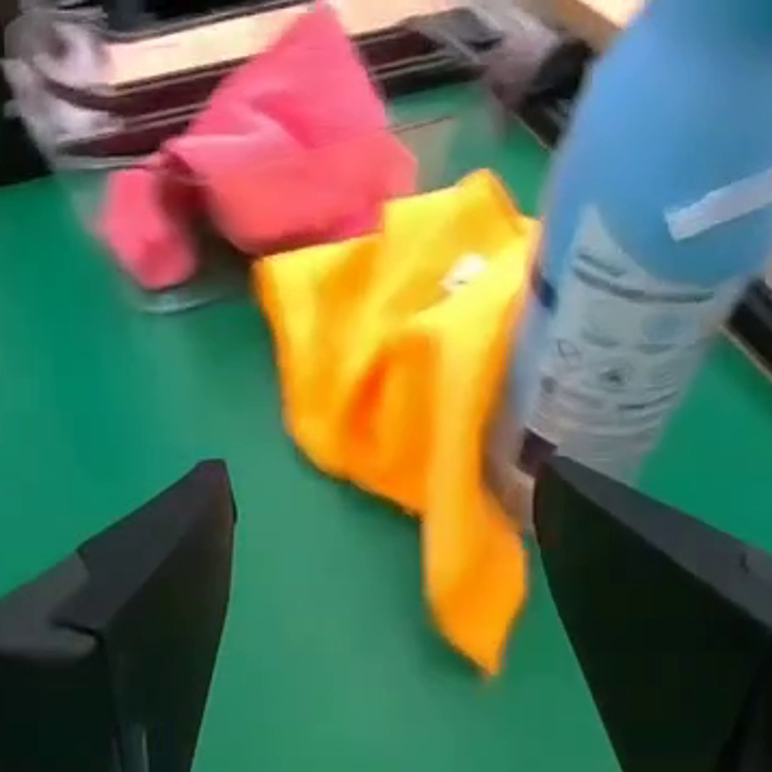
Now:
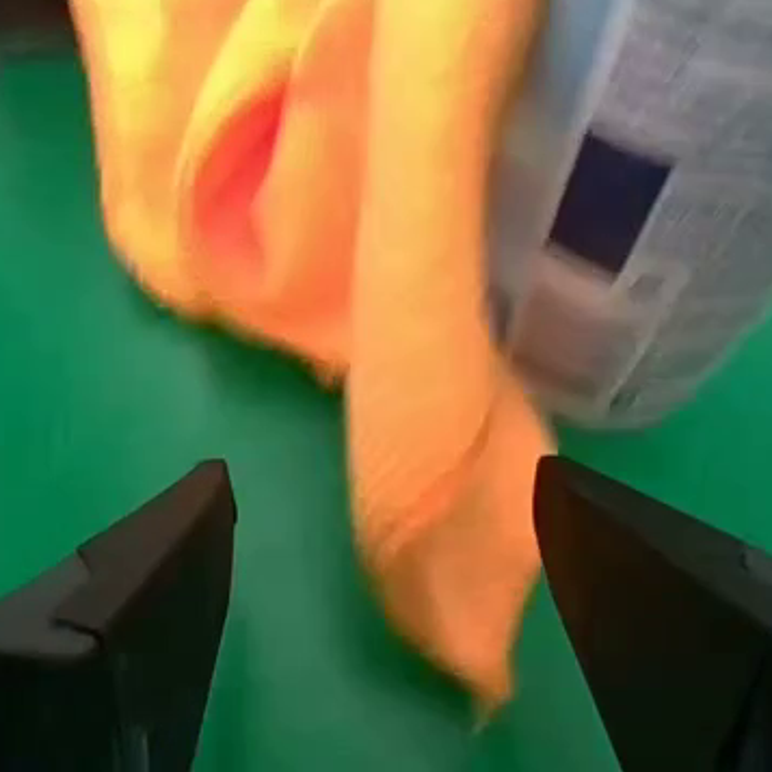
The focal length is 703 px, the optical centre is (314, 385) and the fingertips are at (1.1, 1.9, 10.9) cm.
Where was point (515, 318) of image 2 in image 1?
[505, 495]
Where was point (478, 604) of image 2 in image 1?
[484, 626]
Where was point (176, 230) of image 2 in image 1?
[329, 431]
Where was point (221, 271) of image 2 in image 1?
[353, 453]
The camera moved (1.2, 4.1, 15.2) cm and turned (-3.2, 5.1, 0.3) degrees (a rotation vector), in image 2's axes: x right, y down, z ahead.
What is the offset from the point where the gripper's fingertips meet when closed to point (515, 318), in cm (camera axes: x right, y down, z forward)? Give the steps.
In image 1: (505, 495)
Lens distortion: small
Without the rotation = (505, 495) rotated by (3.2, -5.1, -0.3) degrees = (439, 452)
Parallax in y = 452 - 318 = 134 px
Pixels from centre = 452 - 385 = 67 px
Depth = (focal length * move down - pixels from centre * move ahead) / parallax = (703 * 4.1 - 67 * 15.2) / 134 = (2882.3 - 1018.4) / 134 = 1863.9 / 134 = 13.9 cm
Right of the camera = (x - centre x) * depth / focal length = (515 - 314) * 13.9 / 703 = 4.0 cm
Down from the camera = (y - centre y) * depth / focal length = (318 - 385) * 13.9 / 703 = -1.3 cm
From the fingertips = (right, down, depth) - fingertips = (4.0, -1.3, 13.9) - (1.1, 1.9, 10.9) = (2.9, -3.2, 3.0) cm
If I closed now, would that point be between the fingertips? no
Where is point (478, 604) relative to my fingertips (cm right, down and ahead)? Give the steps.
In image 1: (484, 626)
Lens distortion: small
Without the rotation = (484, 626) rotated by (3.2, -5.1, -0.3) degrees = (418, 578)
Parallax in x = 418 - 478 = -60 px
Pixels from centre = 418 - 314 = 104 px
Depth = (focal length * move right - pixels from centre * move ahead) / parallax = (703 * 1.2 - 104 * 15.2) / (-60) = (843.6 - 1580.8) / (-60) = -737.2 / (-60) = 12.3 cm
Right of the camera = (x - centre x) * depth / focal length = (478 - 314) * 12.3 / 703 = 2.9 cm
Down from the camera = (y - centre y) * depth / focal length = (604 - 385) * 12.3 / 703 = 3.8 cm
From the fingertips = (right, down, depth) - fingertips = (2.9, 3.8, 12.3) - (1.1, 1.9, 10.9) = (1.8, 1.9, 1.4) cm
If I closed now, would that point be between the fingertips? no
